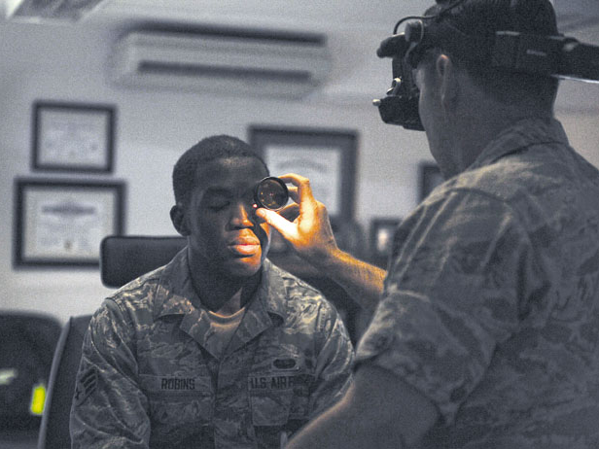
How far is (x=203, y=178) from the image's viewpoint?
1.69m

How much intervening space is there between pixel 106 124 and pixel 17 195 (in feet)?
1.93

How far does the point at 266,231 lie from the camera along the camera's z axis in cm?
166

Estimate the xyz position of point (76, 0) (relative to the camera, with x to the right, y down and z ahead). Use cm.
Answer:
(-83, -84, 311)

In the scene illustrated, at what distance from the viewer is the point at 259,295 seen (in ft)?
5.51

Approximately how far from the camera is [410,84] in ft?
3.73

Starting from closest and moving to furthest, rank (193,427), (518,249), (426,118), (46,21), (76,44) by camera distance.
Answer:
(518,249), (426,118), (193,427), (46,21), (76,44)

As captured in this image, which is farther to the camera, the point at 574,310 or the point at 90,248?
the point at 90,248

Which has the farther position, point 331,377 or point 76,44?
point 76,44

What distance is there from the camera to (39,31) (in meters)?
4.32

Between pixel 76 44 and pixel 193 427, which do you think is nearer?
pixel 193 427

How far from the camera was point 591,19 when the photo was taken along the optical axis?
2.05 metres

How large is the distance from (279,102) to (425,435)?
3980 millimetres

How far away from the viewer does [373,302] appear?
51.5 inches

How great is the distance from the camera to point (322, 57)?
4375mm

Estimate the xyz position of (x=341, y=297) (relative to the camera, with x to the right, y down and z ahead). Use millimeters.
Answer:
(123, 213, 2424)

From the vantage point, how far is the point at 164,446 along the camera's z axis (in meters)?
1.54

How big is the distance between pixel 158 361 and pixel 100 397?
0.42 ft

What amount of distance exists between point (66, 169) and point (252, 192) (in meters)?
2.94

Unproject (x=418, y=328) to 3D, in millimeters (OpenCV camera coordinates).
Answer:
(110, 96, 769)

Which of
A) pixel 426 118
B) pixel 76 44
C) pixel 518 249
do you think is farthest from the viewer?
pixel 76 44

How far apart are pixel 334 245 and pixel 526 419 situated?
0.63 meters

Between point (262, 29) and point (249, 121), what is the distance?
1.74 ft
